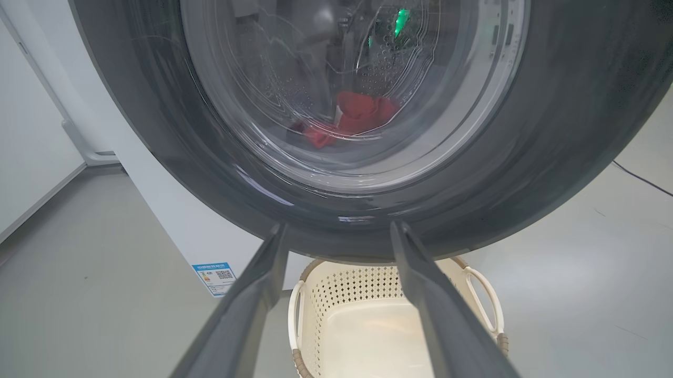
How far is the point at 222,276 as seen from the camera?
47.2 centimetres

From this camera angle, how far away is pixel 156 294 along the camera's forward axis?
0.466 meters

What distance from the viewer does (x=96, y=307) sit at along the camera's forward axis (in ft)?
1.405

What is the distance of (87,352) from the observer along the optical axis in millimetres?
378

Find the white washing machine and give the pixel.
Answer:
(158, 210)

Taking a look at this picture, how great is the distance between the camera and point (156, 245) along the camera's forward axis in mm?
546

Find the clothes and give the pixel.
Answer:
[363,112]

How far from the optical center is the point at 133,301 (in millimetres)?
447

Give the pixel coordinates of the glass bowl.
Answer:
[342, 79]

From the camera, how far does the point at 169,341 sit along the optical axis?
41.4cm
